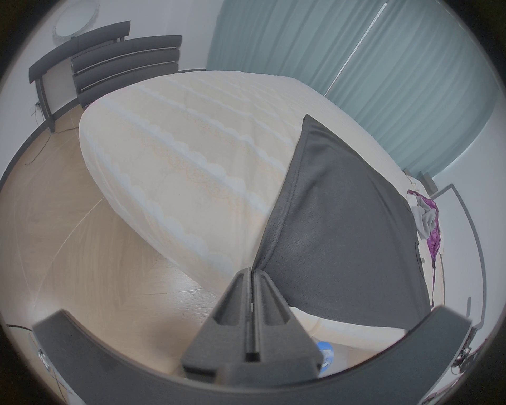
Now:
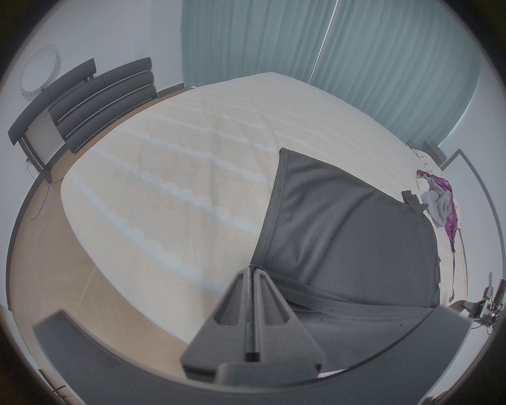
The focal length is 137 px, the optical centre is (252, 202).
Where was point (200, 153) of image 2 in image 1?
[242, 112]
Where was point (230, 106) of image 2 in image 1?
[263, 92]
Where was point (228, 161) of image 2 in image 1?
[265, 123]
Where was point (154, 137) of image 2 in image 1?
[199, 91]
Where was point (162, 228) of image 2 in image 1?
[210, 148]
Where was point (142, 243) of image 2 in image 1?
[187, 153]
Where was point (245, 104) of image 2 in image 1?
[274, 94]
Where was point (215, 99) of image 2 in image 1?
[249, 83]
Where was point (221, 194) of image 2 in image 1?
[261, 141]
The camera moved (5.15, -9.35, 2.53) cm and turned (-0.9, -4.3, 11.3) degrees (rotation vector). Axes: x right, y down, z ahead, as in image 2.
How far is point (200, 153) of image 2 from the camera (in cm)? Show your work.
In image 1: (242, 112)
Lens distortion: too large to triangulate
Estimated depth ≈ 21.6 cm
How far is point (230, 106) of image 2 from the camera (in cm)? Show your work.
In image 1: (263, 92)
Lens distortion: too large to triangulate
Estimated depth ≈ 33.2 cm
